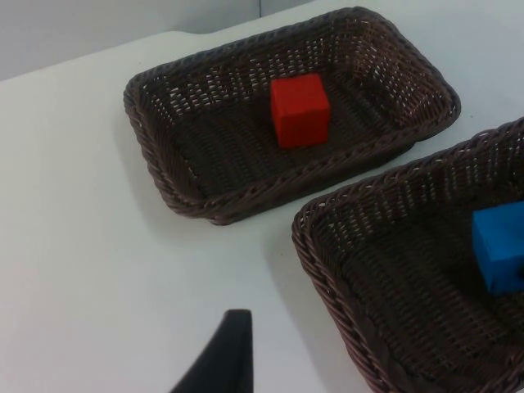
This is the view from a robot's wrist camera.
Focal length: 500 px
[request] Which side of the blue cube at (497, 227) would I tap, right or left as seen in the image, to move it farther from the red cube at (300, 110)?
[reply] Left
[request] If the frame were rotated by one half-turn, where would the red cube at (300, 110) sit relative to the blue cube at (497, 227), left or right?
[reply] Right
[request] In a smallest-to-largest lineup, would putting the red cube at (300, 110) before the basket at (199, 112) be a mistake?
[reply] No
